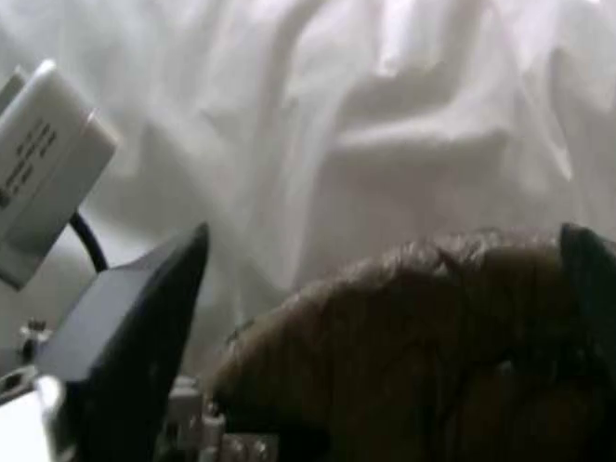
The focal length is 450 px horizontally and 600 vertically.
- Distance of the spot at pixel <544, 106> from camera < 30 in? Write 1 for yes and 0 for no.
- 1
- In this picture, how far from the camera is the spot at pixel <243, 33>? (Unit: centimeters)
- 30 cm
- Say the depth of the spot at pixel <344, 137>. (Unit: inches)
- 11 in
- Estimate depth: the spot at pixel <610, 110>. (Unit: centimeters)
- 26 cm
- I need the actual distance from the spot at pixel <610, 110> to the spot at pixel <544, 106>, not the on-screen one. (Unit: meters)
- 0.04 m
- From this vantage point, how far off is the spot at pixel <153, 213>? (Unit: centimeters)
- 30 cm
